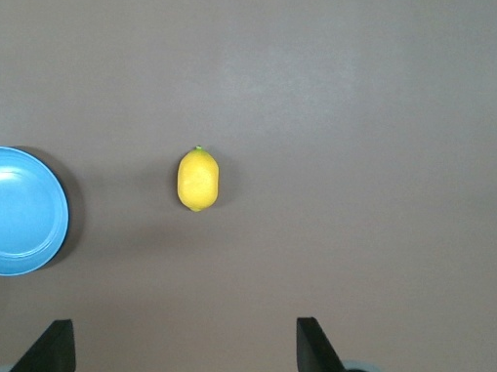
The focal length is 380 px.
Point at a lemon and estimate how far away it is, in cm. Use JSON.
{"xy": [199, 169], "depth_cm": 50.4}
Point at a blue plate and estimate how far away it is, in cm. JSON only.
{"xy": [1, 204], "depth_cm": 57.2}
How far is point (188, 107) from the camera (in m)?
0.561
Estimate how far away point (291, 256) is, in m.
0.594
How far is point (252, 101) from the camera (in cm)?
55.9
